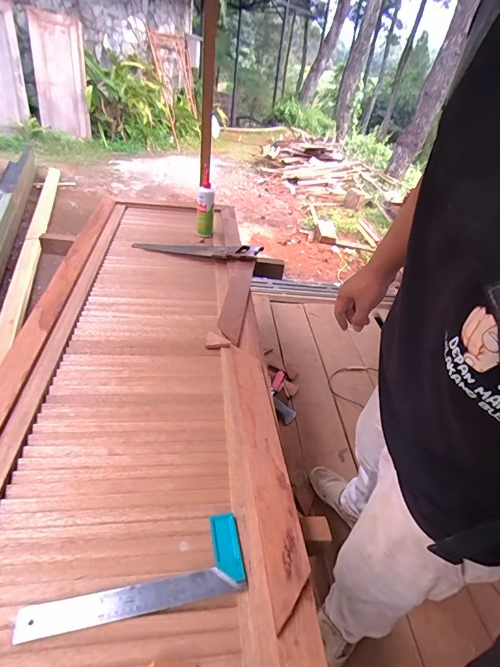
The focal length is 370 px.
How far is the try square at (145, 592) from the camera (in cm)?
54.0
